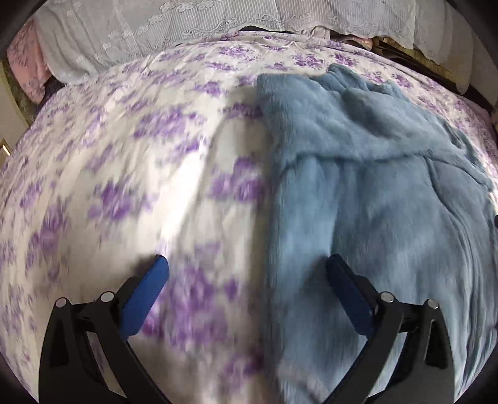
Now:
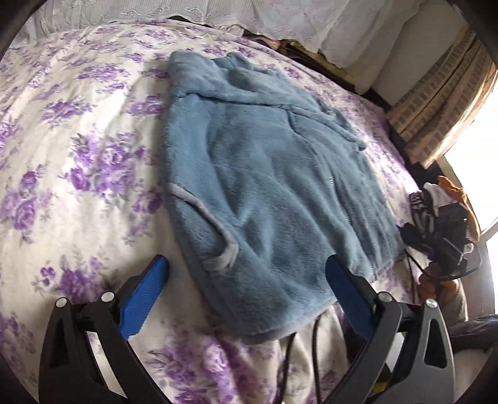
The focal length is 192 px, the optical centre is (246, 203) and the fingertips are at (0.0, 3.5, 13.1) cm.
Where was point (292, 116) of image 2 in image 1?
[432, 166]
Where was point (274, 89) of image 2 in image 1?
[407, 124]
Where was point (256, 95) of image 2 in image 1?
[392, 144]
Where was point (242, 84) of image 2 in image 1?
[366, 119]
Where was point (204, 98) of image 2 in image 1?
[323, 162]
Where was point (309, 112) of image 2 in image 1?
[447, 153]
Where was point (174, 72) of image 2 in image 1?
[269, 114]
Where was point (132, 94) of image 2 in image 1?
[212, 158]
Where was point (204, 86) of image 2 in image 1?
[323, 143]
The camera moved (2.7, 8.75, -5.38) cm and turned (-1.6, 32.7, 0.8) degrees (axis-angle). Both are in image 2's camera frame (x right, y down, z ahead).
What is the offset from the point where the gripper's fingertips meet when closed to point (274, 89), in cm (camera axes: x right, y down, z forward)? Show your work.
Match in image 1: (407, 124)
Lens distortion: too large to triangulate
Estimated depth ≈ 25.5 cm
Right of the camera ≈ 4.2 cm
Down from the camera ≈ -17.7 cm
From the fingertips = (right, down, depth) - fingertips = (4.2, -17.7, 25.5) - (0.0, 3.5, 13.1) = (4.2, -21.2, 12.4) cm
Between the fingers? no
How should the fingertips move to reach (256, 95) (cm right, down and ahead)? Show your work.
Match in image 1: (392, 144)
Lens distortion: too large to triangulate
Estimated depth ≈ 22.7 cm
Right of the camera ≈ 1.2 cm
Down from the camera ≈ -14.6 cm
From the fingertips = (right, down, depth) - fingertips = (1.2, -14.6, 22.7) - (0.0, 3.5, 13.1) = (1.2, -18.1, 9.6) cm
Between the fingers? no
